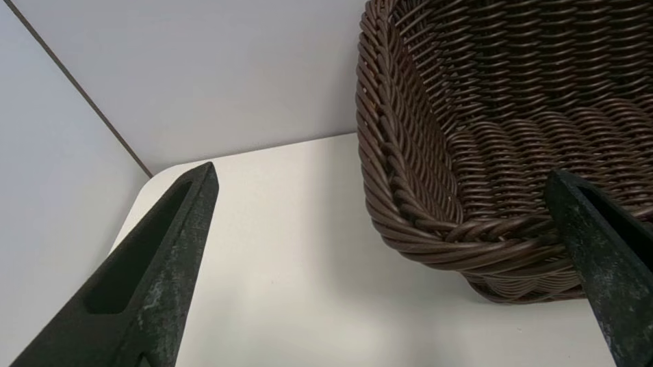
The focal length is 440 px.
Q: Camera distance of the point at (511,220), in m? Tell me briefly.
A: The z-distance from the camera to the point at (511,220) is 0.134 m.
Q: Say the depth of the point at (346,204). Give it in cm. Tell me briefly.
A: The estimated depth of the point at (346,204) from the camera is 30.5 cm.
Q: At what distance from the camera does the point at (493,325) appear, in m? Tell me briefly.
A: The camera sees the point at (493,325) at a depth of 0.215 m.
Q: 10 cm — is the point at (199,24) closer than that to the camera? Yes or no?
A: no
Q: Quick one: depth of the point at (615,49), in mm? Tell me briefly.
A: The point at (615,49) sits 262 mm from the camera.
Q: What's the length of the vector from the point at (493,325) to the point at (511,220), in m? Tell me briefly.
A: The estimated distance from the point at (511,220) to the point at (493,325) is 0.103 m.
